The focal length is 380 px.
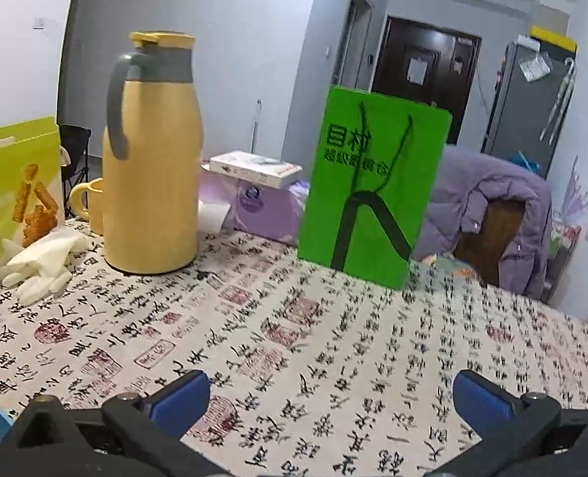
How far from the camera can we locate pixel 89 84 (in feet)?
11.023

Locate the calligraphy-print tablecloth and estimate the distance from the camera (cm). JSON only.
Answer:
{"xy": [334, 327], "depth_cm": 44.5}

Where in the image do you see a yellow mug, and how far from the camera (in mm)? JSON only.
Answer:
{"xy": [88, 202], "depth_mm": 575}

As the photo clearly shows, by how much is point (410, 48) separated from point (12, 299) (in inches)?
189.97

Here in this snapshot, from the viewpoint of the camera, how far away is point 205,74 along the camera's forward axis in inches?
112.57

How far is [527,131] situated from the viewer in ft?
8.098

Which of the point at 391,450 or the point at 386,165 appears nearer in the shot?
the point at 391,450

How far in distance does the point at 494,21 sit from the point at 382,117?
14.940 ft

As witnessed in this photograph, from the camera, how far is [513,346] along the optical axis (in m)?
0.451

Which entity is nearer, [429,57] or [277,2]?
[277,2]

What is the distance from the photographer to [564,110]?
7.463ft

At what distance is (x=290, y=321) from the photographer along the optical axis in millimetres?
445

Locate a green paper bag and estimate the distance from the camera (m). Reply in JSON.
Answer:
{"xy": [369, 190], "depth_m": 0.529}

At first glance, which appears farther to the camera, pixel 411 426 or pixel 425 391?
pixel 425 391

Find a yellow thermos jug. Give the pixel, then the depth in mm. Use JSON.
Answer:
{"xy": [150, 164], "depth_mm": 432}

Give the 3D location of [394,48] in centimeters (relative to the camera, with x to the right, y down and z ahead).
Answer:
(117.5, -240.5, 422.8)

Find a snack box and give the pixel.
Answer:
(2,195)

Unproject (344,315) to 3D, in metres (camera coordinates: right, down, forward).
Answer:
(0.063, 0.096, 0.470)

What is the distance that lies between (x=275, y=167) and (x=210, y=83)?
2.598 m

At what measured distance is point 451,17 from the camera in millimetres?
3799

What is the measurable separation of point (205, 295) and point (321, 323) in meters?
0.145

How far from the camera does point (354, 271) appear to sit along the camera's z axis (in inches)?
22.49
